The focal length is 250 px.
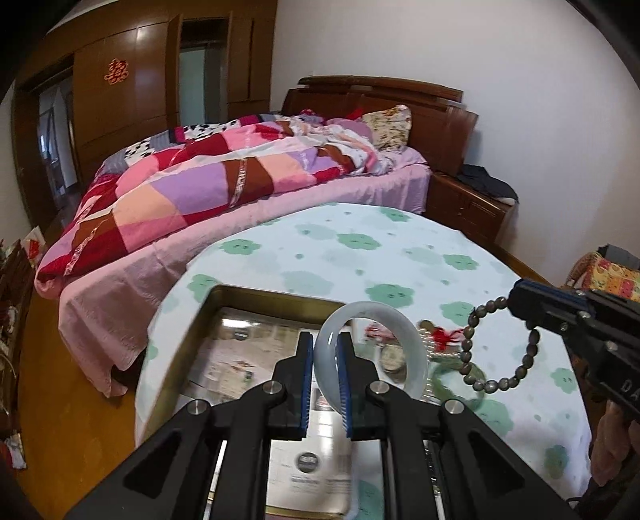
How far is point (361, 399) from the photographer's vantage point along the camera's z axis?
7.7 cm

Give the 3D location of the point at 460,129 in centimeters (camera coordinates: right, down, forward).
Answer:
(87.3, -92.8, 117.8)

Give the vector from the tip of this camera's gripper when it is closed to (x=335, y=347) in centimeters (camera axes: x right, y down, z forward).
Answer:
(0.7, 0.0, -1.5)

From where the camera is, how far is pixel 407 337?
13.8 centimetres

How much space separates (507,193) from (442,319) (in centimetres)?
140.8

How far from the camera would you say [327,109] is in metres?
1.880

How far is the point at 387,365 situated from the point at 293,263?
0.194 m

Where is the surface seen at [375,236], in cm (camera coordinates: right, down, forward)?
(9.1, -6.8, 41.7)

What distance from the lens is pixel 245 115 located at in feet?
8.671

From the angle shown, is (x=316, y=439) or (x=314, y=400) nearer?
(x=316, y=439)

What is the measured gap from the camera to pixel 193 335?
0.201 meters

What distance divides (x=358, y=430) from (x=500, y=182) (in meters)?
1.739

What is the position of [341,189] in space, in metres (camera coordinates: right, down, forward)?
(0.079, -0.370, 1.006)

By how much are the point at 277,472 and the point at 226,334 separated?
15.1cm

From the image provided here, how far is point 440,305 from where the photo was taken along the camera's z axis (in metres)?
0.309

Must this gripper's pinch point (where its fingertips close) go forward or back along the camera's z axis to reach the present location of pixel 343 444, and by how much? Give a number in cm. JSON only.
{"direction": "forward", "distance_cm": 4.0}

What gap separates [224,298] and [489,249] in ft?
4.810

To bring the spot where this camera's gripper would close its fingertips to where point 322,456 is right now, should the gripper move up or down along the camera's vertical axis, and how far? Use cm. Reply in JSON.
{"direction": "down", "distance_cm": 11.2}

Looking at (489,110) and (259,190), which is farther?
(489,110)

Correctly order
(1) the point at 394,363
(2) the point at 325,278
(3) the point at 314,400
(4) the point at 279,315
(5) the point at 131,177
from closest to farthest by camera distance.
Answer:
(3) the point at 314,400, (1) the point at 394,363, (4) the point at 279,315, (2) the point at 325,278, (5) the point at 131,177

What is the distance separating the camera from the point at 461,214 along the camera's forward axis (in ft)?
4.210

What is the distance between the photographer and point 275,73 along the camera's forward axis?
2460 mm

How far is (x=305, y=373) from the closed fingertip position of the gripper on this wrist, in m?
0.041

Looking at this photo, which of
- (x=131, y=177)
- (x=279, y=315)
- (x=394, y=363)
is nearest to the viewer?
(x=394, y=363)

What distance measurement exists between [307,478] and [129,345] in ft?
2.592

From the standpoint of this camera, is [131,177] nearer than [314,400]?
No

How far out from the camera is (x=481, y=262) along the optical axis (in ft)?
1.261
